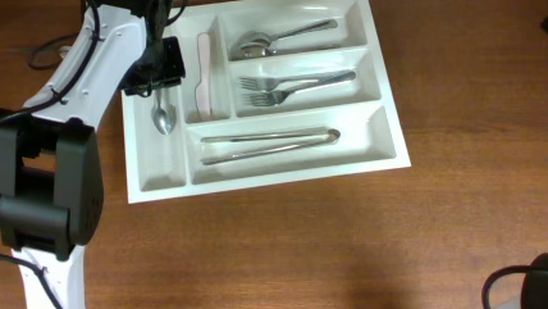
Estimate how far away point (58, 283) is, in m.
0.58
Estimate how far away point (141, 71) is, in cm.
78.7
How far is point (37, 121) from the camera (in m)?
0.52
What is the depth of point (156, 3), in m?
0.67
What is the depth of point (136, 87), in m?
0.82
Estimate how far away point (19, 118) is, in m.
0.51
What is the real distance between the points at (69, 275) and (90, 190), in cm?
11.4
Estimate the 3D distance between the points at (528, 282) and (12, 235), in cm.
46.4
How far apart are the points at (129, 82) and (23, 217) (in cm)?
32.5
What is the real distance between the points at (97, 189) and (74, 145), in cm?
7.1
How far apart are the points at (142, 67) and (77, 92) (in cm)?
24.2
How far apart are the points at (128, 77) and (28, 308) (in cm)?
33.6
